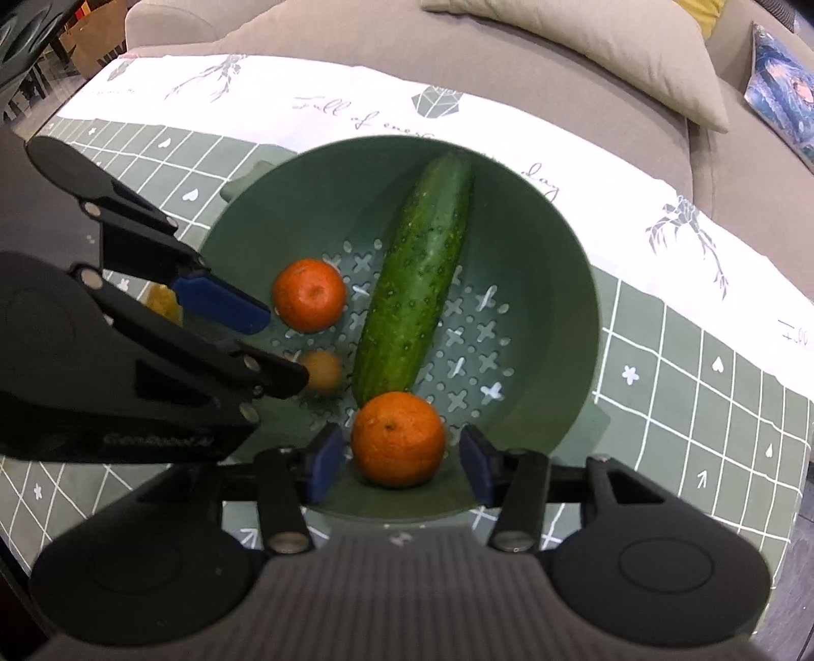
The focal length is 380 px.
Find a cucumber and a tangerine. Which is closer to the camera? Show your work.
Cucumber: at (413, 283), depth ≈ 18.8 cm
Tangerine: at (397, 437), depth ≈ 15.2 cm
Depths: 15.2 < 18.8
Answer: tangerine
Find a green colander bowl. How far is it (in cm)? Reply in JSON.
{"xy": [510, 365], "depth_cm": 22.9}
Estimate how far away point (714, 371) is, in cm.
24.1
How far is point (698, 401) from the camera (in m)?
0.232
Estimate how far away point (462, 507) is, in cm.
12.4
